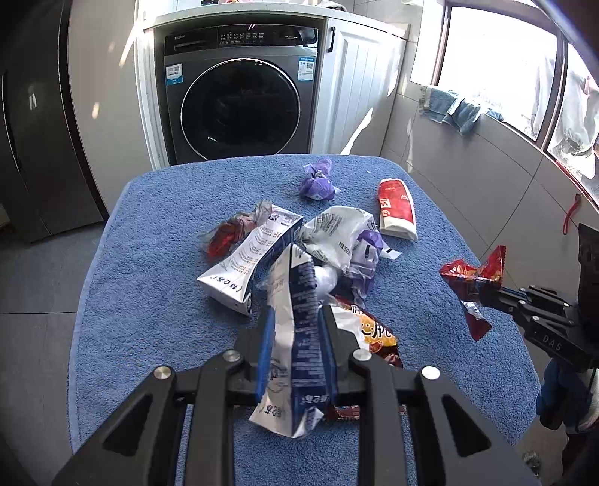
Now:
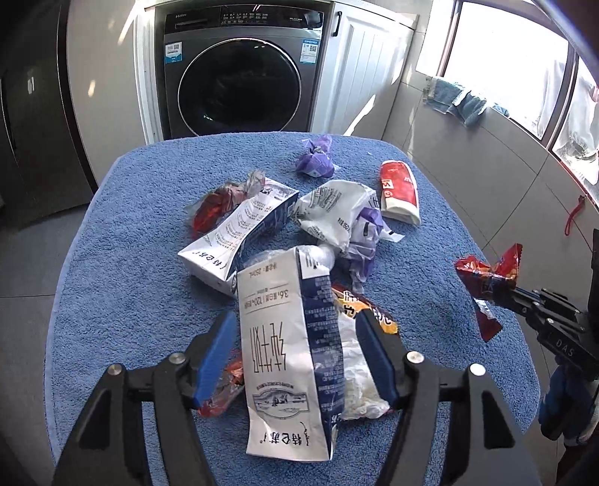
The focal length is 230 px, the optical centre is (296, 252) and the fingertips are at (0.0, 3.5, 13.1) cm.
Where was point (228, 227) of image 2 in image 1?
[241, 253]
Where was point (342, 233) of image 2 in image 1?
[343, 256]
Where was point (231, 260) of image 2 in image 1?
[246, 283]
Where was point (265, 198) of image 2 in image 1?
[272, 224]
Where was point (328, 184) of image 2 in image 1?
[329, 210]
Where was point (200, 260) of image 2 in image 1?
[218, 284]
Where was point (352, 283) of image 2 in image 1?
[354, 299]
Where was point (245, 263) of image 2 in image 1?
[257, 284]
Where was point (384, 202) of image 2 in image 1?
[382, 221]
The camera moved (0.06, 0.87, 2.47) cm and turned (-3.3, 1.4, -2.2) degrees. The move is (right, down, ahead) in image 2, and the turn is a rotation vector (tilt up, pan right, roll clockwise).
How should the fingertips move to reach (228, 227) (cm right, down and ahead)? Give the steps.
Same point in image 1: (241, 253)
Lens distortion: too large to triangulate
Depth by eye: about 19.0 cm
Right of the camera: about -5.8 cm
Down from the camera: about -2.1 cm
Offset = (right, down, depth) - fingertips = (-5.8, -2.1, 19.0) - (0.0, 3.5, 13.1) = (-5.8, -5.6, 5.9) cm
Between the fingers? no
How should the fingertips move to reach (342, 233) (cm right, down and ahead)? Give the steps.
Same point in image 1: (343, 256)
Lens distortion: too large to triangulate
Depth by eye: about 19.6 cm
Right of the camera = (x - centre x) * depth / focal length = (342 - 296) * 19.6 / 230 = 3.9 cm
Down from the camera = (y - centre y) * depth / focal length = (233 - 252) * 19.6 / 230 = -1.6 cm
Offset = (right, down, depth) - fingertips = (3.9, -1.6, 19.6) - (0.0, 3.5, 13.1) = (3.9, -5.1, 6.5) cm
Between the fingers? no
